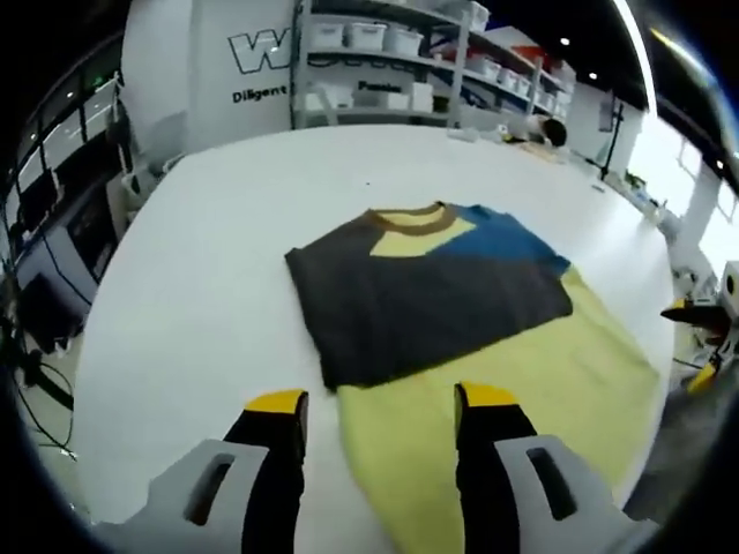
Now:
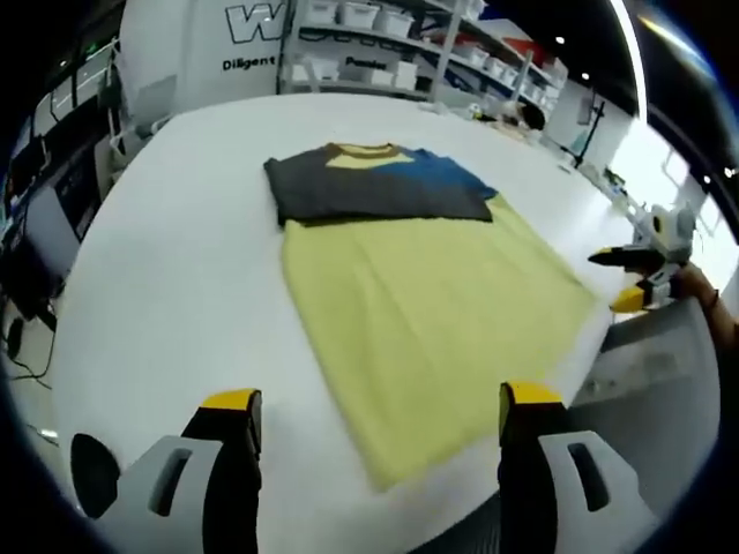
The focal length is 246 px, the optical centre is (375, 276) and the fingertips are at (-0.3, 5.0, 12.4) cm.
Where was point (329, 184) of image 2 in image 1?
[384, 293]
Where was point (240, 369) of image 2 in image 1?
out of view
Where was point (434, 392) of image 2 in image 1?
out of view
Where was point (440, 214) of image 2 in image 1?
[524, 323]
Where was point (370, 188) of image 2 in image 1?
[437, 296]
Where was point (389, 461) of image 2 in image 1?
out of view
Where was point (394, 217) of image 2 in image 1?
[475, 348]
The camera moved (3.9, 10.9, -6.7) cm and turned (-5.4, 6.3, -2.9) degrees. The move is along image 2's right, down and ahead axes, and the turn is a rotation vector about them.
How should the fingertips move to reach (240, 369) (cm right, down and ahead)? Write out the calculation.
In image 1: out of view, so can't triangulate
Estimated depth ≈ 13.6 cm
Right of the camera ≈ -8.8 cm
Down from the camera ≈ 6.2 cm
From the fingertips = (right, down, depth) - fingertips = (-8.8, 6.2, 13.6) - (-0.3, 5.0, 12.4) = (-8.5, 1.2, 1.2) cm
Would the fingertips close on that exact spot? no
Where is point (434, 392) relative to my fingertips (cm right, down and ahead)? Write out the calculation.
In image 1: out of view, so can't triangulate
Estimated depth ≈ 15.2 cm
Right of the camera ≈ 4.1 cm
Down from the camera ≈ 8.0 cm
From the fingertips = (right, down, depth) - fingertips = (4.1, 8.0, 15.2) - (-0.3, 5.0, 12.4) = (4.4, 3.0, 2.8) cm
Would the fingertips close on that exact spot? no
